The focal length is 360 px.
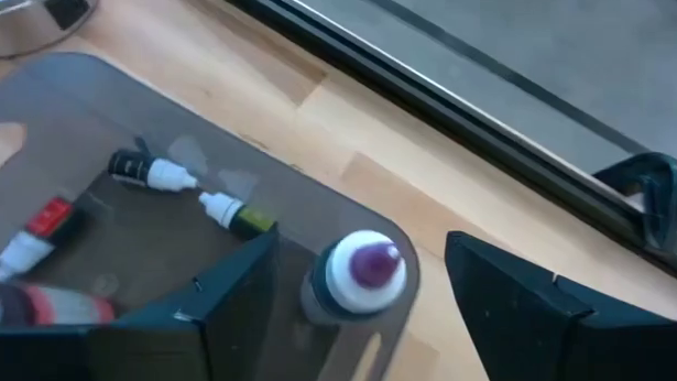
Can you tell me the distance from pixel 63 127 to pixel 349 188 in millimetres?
190

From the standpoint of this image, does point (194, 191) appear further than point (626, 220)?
No

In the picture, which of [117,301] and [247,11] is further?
[247,11]

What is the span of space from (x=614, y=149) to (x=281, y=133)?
4.457 feet

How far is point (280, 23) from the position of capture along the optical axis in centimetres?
28.4

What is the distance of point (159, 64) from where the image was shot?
26.1cm

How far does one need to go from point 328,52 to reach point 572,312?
0.843ft

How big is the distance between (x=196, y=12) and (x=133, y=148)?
0.129 metres

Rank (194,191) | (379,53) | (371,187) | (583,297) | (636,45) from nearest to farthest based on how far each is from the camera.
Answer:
(583,297) → (194,191) → (371,187) → (379,53) → (636,45)

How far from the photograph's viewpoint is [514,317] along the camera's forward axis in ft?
0.257

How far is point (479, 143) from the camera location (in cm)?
26.9

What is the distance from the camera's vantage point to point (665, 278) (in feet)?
0.857

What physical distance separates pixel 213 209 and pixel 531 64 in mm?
1425

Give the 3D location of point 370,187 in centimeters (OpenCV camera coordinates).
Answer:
(2.2, -0.2, 25.1)

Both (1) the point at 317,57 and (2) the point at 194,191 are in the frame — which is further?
(1) the point at 317,57

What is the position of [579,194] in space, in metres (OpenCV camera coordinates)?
(0.176, 0.003, 0.260)

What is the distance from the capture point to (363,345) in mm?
211

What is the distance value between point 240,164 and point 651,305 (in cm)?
30.2

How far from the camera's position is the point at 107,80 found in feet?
0.597

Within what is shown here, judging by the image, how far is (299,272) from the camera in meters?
0.219

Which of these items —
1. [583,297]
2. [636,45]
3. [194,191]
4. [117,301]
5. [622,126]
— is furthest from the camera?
[636,45]

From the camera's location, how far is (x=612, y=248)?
0.264 m

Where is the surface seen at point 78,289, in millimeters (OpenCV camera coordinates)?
(-143, 54, 196)
